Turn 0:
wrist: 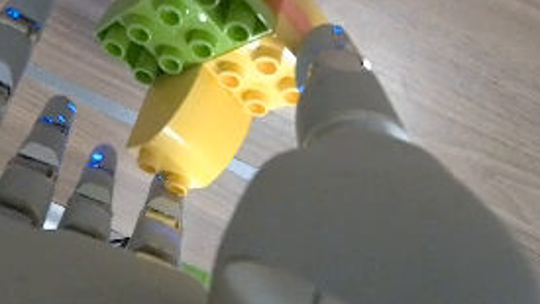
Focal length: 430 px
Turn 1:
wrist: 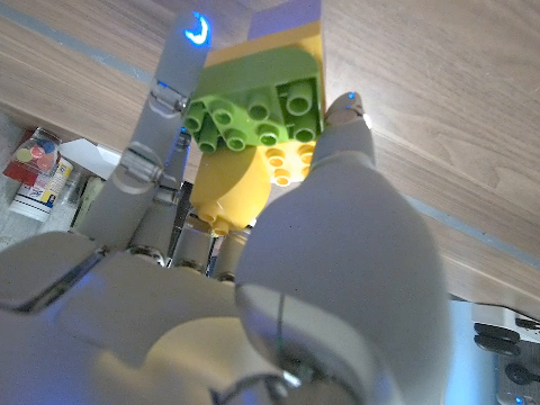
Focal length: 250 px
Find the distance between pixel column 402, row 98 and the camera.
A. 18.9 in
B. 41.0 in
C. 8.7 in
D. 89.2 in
C. 8.7 in
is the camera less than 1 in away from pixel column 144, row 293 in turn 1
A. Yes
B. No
B. No
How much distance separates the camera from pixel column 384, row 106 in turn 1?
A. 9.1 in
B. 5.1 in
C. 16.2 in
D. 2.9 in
A. 9.1 in
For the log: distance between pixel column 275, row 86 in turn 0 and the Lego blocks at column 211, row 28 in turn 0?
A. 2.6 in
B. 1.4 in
B. 1.4 in
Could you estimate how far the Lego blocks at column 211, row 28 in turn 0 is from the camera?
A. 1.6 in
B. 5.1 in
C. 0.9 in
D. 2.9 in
B. 5.1 in
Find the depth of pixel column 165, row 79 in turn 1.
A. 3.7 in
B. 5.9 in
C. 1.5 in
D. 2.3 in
A. 3.7 in
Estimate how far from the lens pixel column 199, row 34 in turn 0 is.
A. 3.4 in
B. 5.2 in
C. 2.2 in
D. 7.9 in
B. 5.2 in
